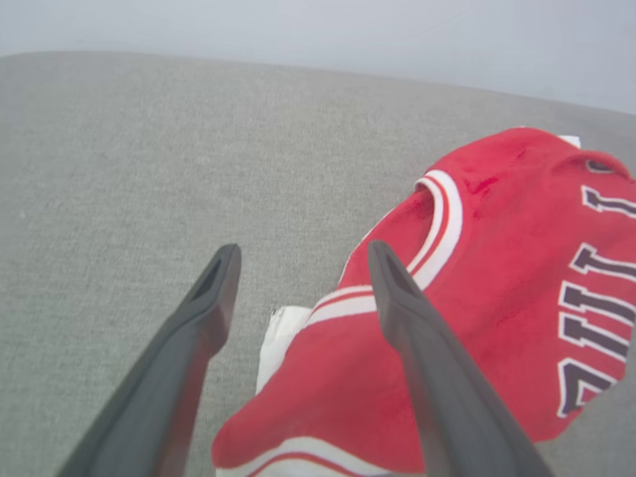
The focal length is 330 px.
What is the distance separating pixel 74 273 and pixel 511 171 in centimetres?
26.6

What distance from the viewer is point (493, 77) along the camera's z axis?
573mm

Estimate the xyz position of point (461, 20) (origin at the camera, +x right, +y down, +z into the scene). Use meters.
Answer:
(0.230, -0.350, 0.495)

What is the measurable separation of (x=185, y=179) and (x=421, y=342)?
22.1 cm

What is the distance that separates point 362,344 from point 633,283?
0.13 meters

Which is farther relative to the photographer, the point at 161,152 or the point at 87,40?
the point at 87,40

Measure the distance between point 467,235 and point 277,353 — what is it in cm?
12.1

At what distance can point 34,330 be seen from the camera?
0.569ft

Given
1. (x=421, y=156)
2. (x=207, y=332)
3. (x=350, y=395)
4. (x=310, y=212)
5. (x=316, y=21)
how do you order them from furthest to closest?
(x=316, y=21) → (x=421, y=156) → (x=310, y=212) → (x=350, y=395) → (x=207, y=332)

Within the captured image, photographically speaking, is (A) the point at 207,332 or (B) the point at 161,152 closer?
(A) the point at 207,332

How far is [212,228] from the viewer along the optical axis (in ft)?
0.72

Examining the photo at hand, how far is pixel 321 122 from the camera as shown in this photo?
30.7cm

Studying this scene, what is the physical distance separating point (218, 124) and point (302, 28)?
32.2cm

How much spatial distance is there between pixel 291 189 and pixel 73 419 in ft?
0.61

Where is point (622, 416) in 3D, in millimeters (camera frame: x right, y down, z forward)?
(186, 109, 188)

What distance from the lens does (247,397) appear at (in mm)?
170

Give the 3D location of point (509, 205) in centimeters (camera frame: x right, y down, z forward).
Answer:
(9.9, -1.7, 16.5)

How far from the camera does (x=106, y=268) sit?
0.20m

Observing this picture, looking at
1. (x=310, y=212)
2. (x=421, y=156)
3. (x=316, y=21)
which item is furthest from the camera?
(x=316, y=21)

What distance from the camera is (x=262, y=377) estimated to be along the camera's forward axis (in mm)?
175

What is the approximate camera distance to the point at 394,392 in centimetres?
14.5

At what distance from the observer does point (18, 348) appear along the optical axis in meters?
0.17

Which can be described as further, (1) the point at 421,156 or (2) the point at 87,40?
(2) the point at 87,40
